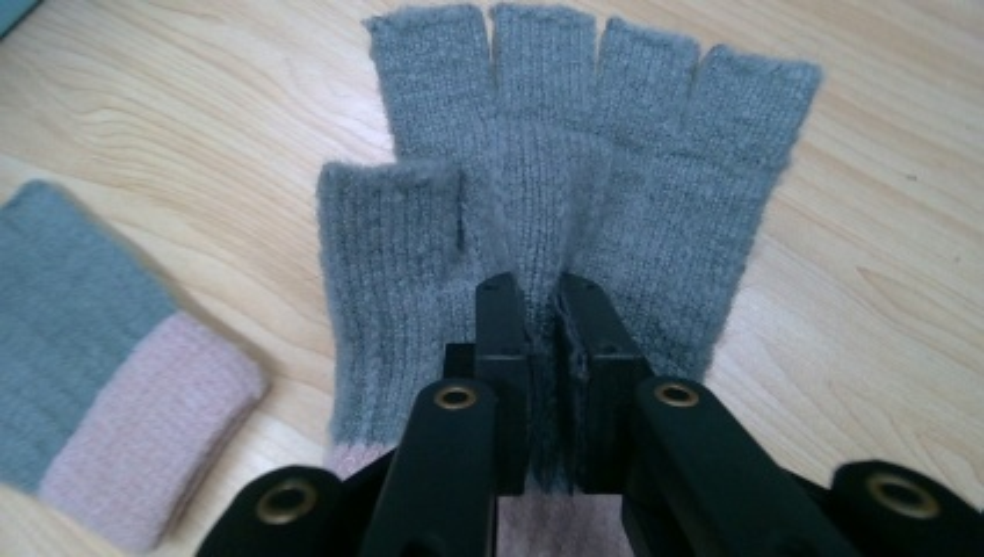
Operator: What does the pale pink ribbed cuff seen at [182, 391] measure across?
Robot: 5.3 cm.
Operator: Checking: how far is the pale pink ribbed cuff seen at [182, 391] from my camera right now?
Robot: 19.6 cm.
